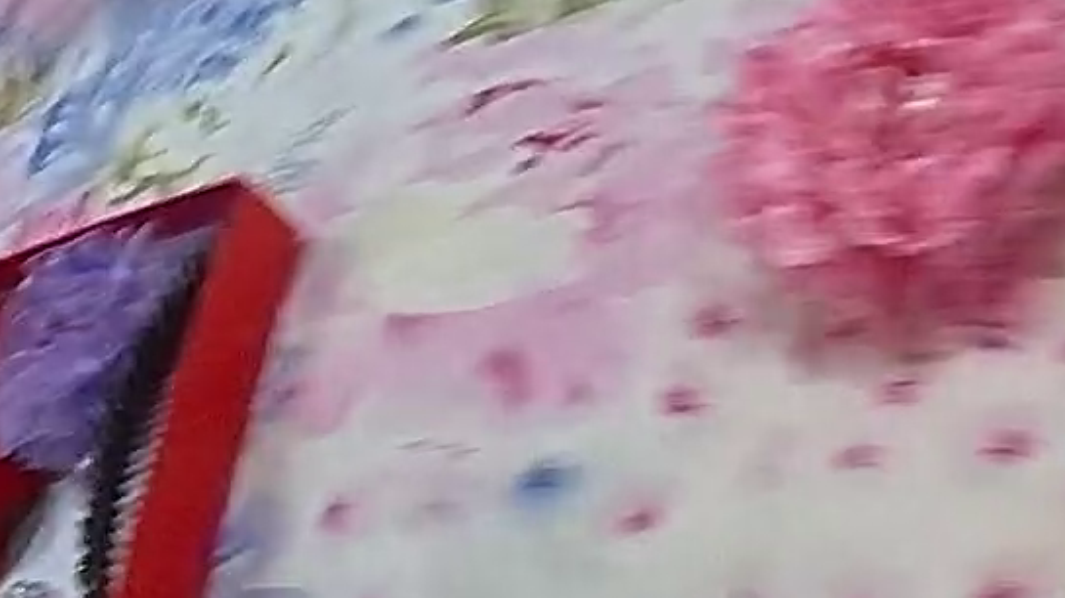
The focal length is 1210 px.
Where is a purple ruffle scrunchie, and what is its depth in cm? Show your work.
Position in the image: (85, 305)
Edges: (6, 453), (129, 228)
Size in the image = √((129 - 6)² + (453 - 228)²) = 256 px
True size ≈ 7.9 cm
Distance from the camera = focal length · true size / size in the image = 1210 · 7.9 / 256 = 37.3 cm
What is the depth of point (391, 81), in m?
0.382
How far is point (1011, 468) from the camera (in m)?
0.201
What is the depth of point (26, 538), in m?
0.361
